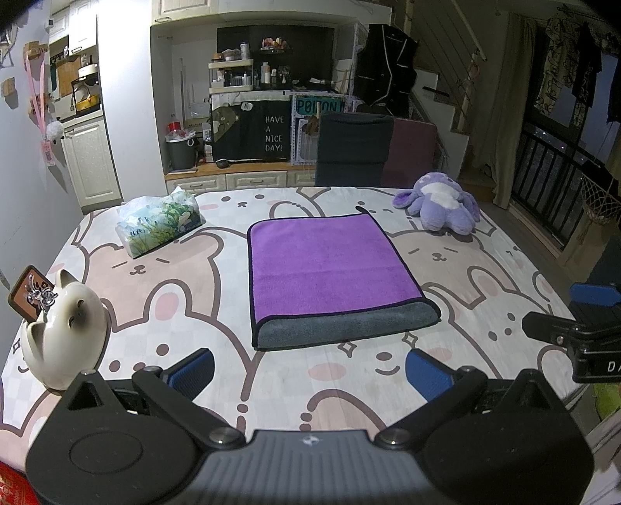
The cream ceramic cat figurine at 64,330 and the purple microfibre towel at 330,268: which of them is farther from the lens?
the purple microfibre towel

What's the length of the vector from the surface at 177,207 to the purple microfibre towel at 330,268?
33.9 cm

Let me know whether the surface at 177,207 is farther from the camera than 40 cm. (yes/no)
yes

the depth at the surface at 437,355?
40.5 cm

